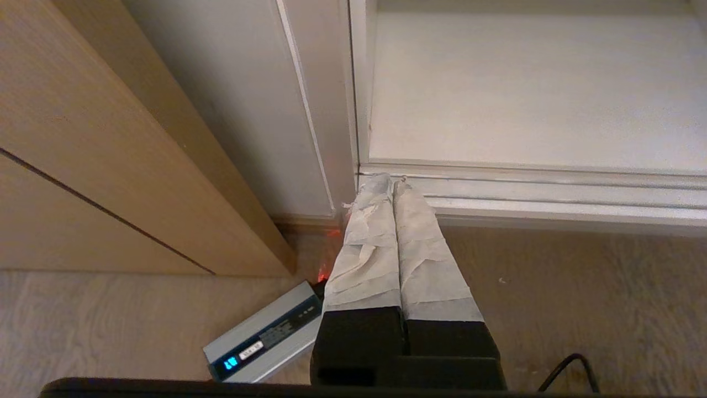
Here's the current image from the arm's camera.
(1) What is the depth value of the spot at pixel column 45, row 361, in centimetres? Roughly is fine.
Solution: 65
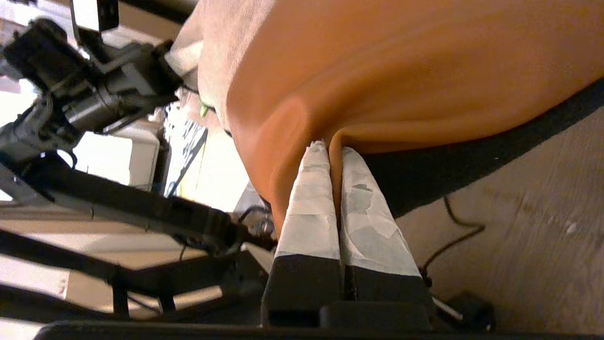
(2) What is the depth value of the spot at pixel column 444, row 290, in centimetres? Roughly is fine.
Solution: 73
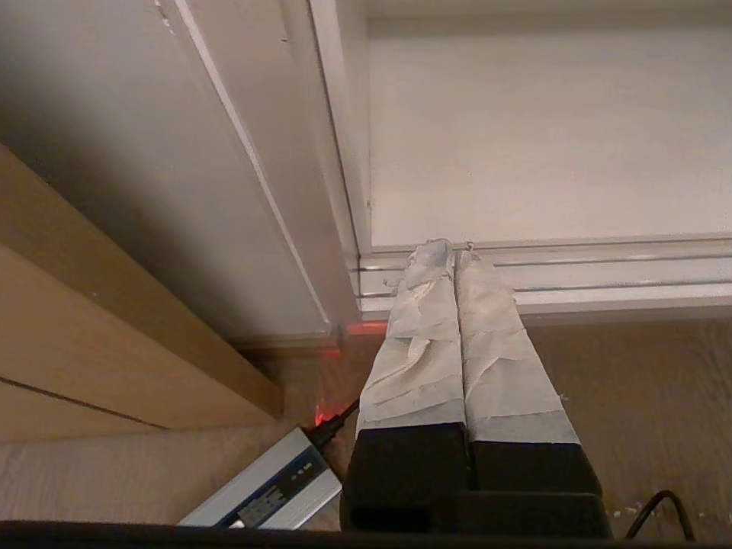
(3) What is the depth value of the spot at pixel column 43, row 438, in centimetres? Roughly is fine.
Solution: 69
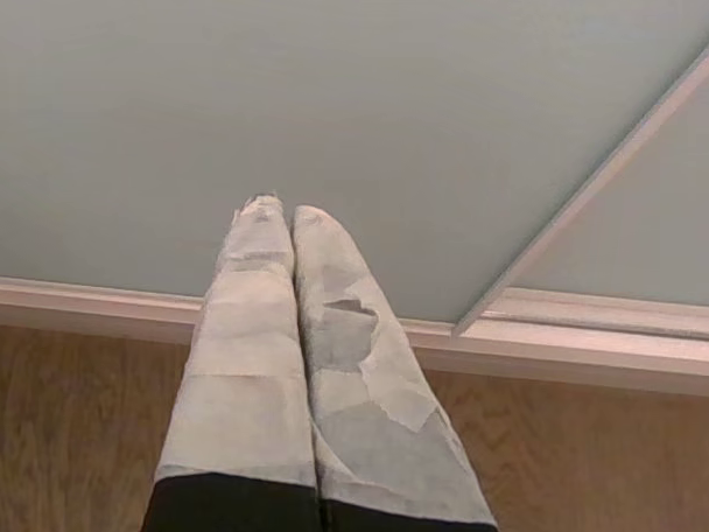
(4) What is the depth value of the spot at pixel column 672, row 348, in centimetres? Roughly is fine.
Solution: 85
